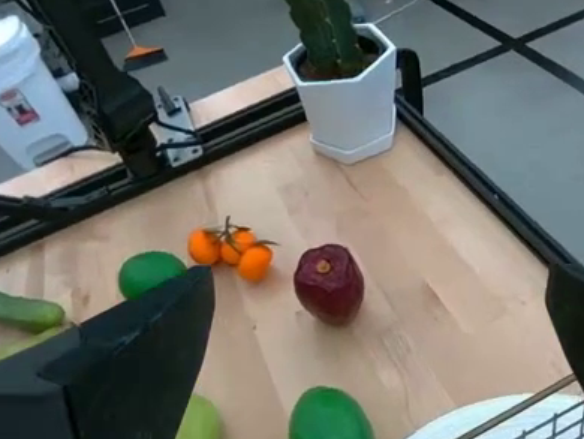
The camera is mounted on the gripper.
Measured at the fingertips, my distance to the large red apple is 34.9 centimetres.
